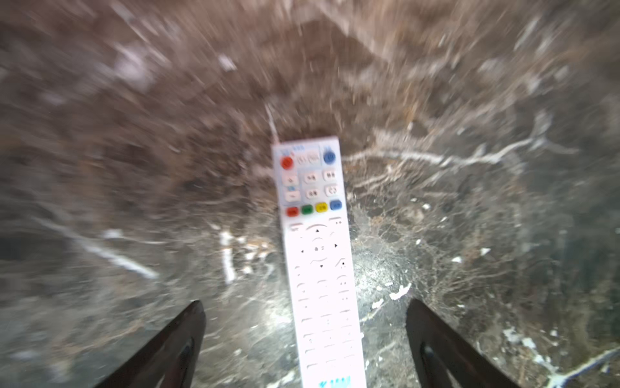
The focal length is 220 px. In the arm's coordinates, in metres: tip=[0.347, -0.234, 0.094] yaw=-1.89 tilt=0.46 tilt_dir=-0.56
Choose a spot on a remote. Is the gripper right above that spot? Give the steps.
Remote: pixel (306, 160)
Where the gripper would land: (290, 261)
Error right in the image ≈ 0.012 m
Error up in the image ≈ 0.067 m
Image right, in the arm's axes = (cos(yaw), sin(yaw)) = (cos(-1.89), sin(-1.89)) = (-0.314, -0.949)
Image up, in the arm's axes = (-sin(yaw), cos(yaw)) = (0.949, -0.314)
Move = error right × image right + error up × image up = 0.012 × (-0.314, -0.949) + 0.067 × (0.949, -0.314) = (0.060, -0.032) m
Goal = tip + move = (0.347, -0.234) + (0.060, -0.032) = (0.407, -0.266) m
Length of the move = √(0.060² + (-0.032)²) = 0.068 m
Lined up (within 0.02 m)? 0.068 ≥ 0.02, so no
